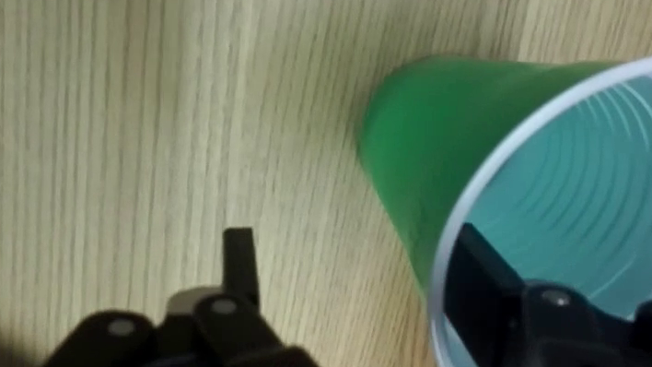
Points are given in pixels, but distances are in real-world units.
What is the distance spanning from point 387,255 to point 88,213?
0.387 ft

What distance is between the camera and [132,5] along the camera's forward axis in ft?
0.723

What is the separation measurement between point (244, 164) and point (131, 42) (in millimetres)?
60

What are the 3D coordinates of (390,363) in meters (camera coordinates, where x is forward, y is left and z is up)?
(0.292, -0.027, -0.077)

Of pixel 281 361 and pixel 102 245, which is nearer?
pixel 281 361

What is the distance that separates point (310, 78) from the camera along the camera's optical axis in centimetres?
24.3

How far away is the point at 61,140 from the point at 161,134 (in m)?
0.036

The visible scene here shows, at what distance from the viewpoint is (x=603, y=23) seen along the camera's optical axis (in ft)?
0.863

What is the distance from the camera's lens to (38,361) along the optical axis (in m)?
0.254

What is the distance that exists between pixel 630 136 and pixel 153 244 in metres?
0.162

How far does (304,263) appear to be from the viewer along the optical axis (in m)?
0.267

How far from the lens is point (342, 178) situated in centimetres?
25.9

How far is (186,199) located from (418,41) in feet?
0.333

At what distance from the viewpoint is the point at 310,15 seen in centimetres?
23.6

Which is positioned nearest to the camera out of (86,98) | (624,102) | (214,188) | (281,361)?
(281,361)

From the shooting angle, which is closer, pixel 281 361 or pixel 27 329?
pixel 281 361

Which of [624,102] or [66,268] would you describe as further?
[66,268]

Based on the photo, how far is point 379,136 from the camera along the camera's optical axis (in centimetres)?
22.5

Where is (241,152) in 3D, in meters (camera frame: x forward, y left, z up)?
(0.246, 0.031, 0.011)

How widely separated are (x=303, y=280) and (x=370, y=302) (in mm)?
31

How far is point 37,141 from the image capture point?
227 millimetres

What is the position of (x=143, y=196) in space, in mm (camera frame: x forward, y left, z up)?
(243, 68, -5)

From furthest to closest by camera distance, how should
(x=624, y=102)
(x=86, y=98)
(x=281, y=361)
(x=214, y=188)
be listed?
(x=214, y=188), (x=86, y=98), (x=624, y=102), (x=281, y=361)
